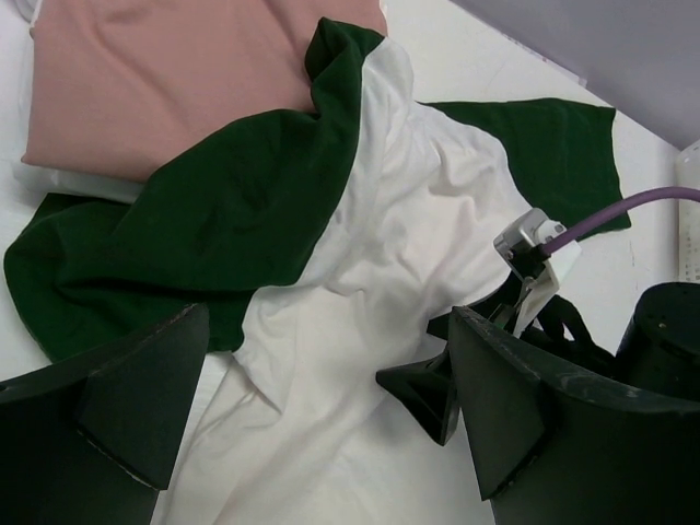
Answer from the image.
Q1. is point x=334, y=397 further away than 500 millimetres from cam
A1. No

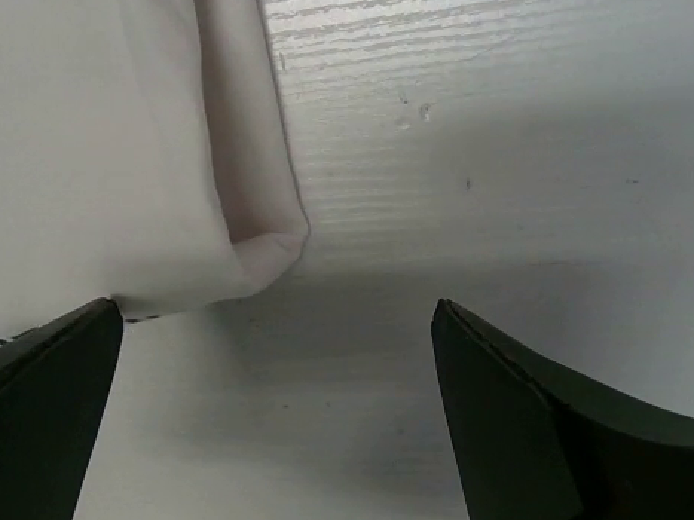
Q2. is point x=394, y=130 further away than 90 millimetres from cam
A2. Yes

